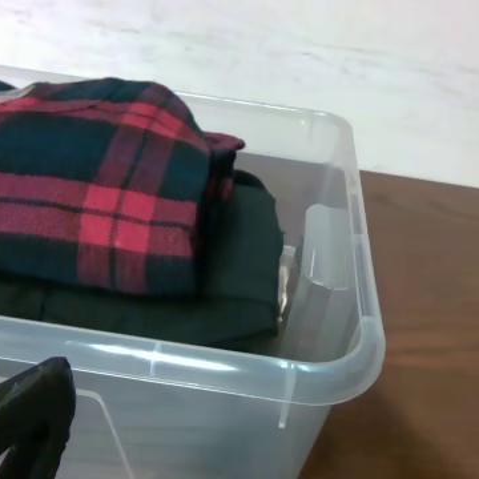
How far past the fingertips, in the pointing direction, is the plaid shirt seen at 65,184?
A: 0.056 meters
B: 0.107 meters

B

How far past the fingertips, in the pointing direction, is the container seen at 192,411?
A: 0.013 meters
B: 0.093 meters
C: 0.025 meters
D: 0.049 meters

D

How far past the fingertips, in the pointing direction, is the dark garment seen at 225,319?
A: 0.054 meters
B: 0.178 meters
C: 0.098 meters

C

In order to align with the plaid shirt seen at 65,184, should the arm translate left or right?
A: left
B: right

A

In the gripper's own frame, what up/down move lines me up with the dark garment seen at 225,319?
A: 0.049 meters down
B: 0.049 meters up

A

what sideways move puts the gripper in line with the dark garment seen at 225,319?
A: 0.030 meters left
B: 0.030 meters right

A

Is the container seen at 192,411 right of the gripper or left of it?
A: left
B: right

A

